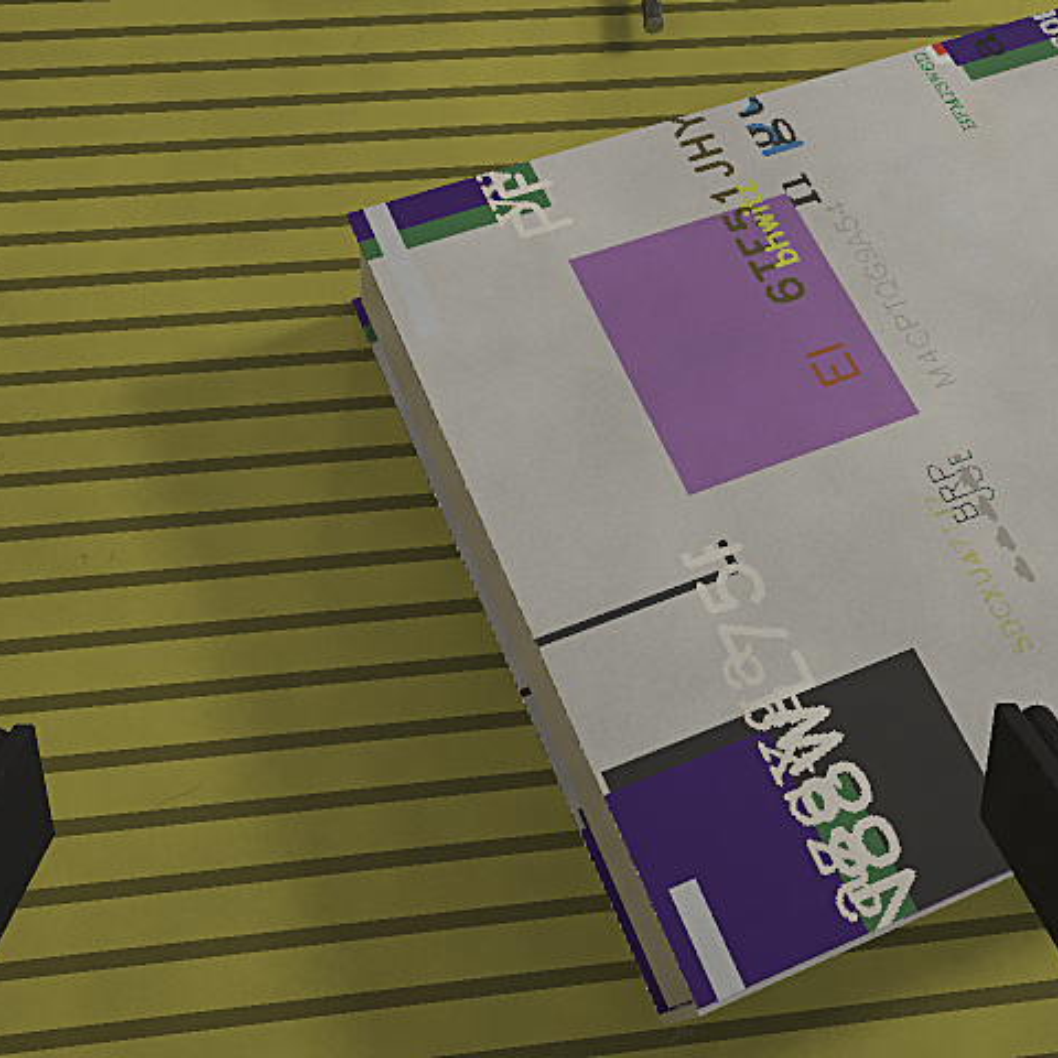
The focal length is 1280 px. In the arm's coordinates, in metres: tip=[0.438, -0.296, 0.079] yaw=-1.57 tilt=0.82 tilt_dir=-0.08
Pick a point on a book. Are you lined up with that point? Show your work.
Book: at (818, 468)
Spot straight below the gripper: (457, 928)
Offset right in the image: about 0.068 m
Offset up in the image: about 0.080 m
Image right, in the arm's axes = (cos(yaw), sin(yaw)) = (cos(-1.57), sin(-1.57)) = (0.001, -1.000)
Image up, in the arm's axes = (-sin(yaw), cos(yaw)) = (1.000, 0.001)
Move = offset right * image right + offset up * image up = 0.068 * (0.001, -1.000) + 0.080 * (1.000, 0.001) = (0.080, -0.068) m
Target = tip + move = (0.438, -0.296) + (0.080, -0.068) = (0.518, -0.364) m
Distance to move = sqrt(0.080^2 + (-0.068)^2) = 0.105 m
Lined up (within 0.02 m)? 0.105 >= 0.02, so no
